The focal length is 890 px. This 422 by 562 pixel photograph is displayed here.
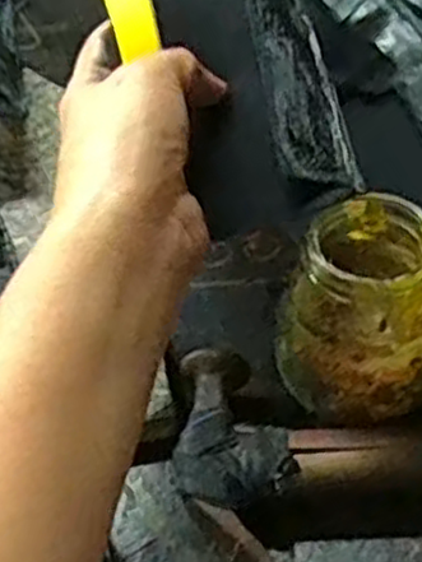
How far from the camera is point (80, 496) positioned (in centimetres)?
27.1

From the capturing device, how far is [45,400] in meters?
0.266

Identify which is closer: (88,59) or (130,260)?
(130,260)

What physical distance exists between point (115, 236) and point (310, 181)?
0.092m

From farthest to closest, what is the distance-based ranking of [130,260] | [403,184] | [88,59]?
[403,184]
[88,59]
[130,260]

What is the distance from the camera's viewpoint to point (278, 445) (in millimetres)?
350

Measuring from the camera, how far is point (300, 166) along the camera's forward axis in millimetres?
352

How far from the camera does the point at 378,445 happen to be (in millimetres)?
348

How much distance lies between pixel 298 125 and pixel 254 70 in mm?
31

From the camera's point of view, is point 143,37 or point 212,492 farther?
point 143,37

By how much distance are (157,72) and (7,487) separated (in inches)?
6.28

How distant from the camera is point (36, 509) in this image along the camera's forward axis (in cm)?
25.5

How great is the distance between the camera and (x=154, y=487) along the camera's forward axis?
373mm

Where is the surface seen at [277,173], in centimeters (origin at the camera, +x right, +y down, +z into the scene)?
(2.6, -4.2, 35.4)

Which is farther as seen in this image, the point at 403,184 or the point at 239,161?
the point at 403,184

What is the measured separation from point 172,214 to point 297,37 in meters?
0.117

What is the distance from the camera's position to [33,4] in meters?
0.612

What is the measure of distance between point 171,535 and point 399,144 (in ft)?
0.841

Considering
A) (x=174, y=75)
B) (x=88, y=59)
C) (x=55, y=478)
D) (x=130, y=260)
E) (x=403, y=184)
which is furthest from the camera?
(x=403, y=184)

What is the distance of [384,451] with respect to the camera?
0.347 meters

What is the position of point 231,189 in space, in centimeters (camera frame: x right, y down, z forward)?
(0.8, -3.7, 36.6)

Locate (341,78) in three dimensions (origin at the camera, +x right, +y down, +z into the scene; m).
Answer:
(0.073, -0.113, 0.511)

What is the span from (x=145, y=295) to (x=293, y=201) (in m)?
0.084
